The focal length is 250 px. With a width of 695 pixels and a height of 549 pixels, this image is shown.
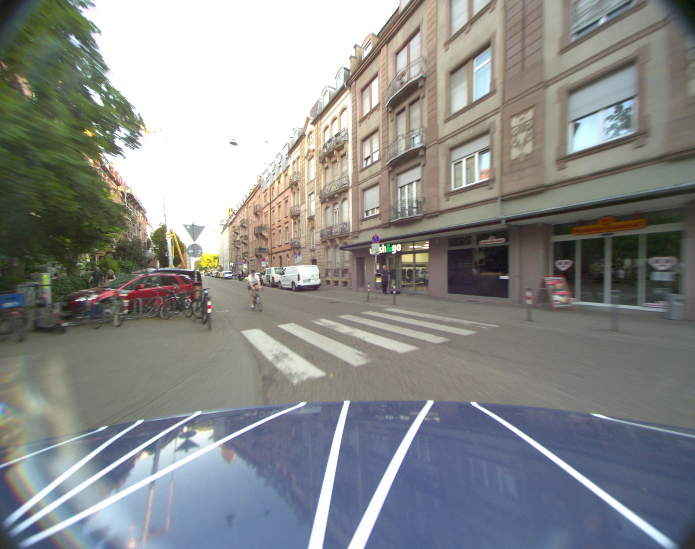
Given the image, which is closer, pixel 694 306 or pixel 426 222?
pixel 694 306

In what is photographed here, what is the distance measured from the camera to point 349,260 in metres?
19.6

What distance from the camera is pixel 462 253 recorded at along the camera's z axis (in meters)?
11.0

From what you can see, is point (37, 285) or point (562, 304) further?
point (37, 285)

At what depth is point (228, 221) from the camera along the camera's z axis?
7386 cm

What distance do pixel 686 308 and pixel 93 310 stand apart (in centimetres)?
1521

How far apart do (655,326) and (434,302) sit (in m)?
6.29

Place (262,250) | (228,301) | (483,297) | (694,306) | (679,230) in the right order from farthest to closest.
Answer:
(262,250), (228,301), (483,297), (679,230), (694,306)

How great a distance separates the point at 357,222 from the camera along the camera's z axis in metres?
18.3

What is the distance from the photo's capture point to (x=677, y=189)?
244 inches

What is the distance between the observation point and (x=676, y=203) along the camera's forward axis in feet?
18.7

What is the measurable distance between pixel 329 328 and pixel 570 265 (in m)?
8.45

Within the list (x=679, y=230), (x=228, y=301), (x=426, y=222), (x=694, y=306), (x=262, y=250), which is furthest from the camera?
(x=262, y=250)

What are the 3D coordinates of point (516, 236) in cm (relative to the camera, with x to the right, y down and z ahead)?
(626, -139, 914)

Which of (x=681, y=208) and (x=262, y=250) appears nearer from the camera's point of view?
(x=681, y=208)

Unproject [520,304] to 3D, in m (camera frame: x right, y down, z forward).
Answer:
(6.38, 1.11, 9.12)

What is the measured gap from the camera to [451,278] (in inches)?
455

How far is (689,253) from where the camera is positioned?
6030mm

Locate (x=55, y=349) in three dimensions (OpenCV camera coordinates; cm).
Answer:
(-627, 161, 528)

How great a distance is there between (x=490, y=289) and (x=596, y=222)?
3782mm

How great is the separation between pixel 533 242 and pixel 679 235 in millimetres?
3097

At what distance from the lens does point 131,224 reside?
35.5ft

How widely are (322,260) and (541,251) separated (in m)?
17.0
